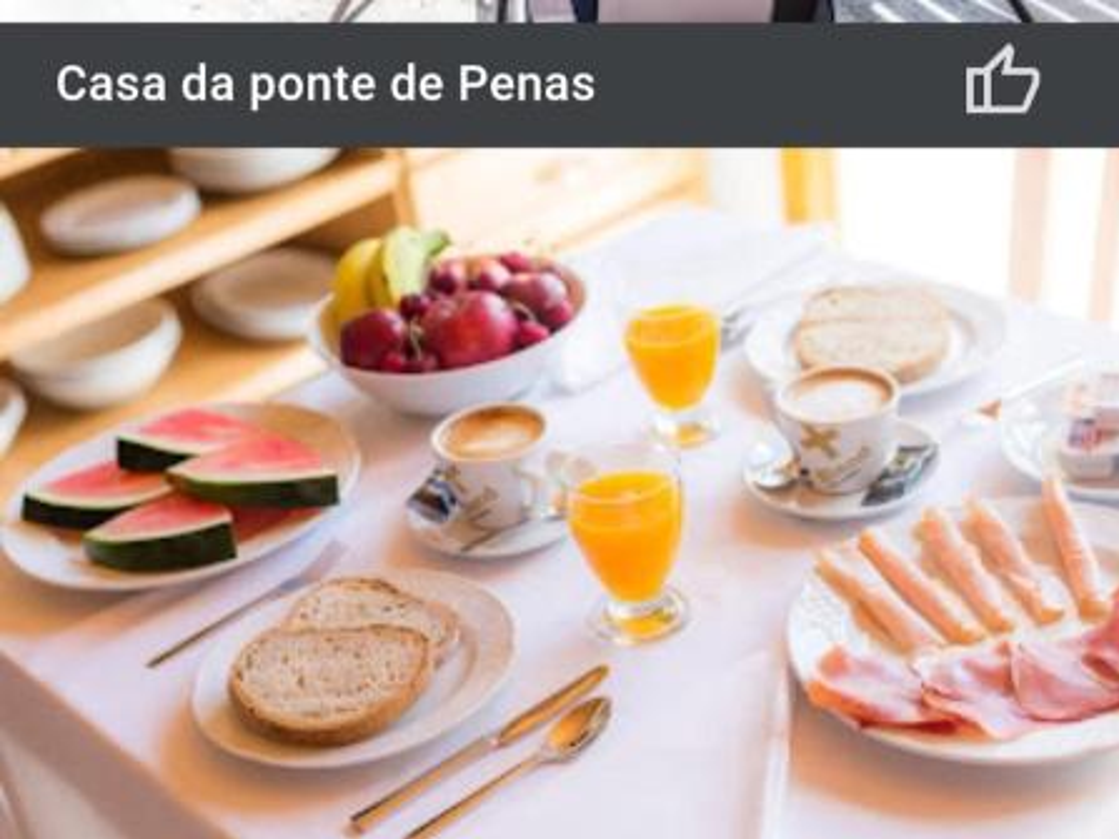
[request] Which is closest to the camera between the white fruit bowl at pixel 456,379 and the plate of ham at pixel 1012,629? Answer in a sentence.
[reply] In the comparison between the white fruit bowl at pixel 456,379 and the plate of ham at pixel 1012,629, the closer to the camera is the plate of ham.
[request] Which is closest to the camera between the bowl of fruit at pixel 444,321 and the plate of sliced bread at pixel 354,669? Answer in a sentence.
[reply] In the comparison between the bowl of fruit at pixel 444,321 and the plate of sliced bread at pixel 354,669, the closer to the camera is the plate of sliced bread.
[request] Which is closest to the camera between pixel 894,494 and the folded white napkin at pixel 619,832? Answer in a sentence.
[reply] In the comparison between pixel 894,494 and the folded white napkin at pixel 619,832, the closer to the camera is the folded white napkin at pixel 619,832.
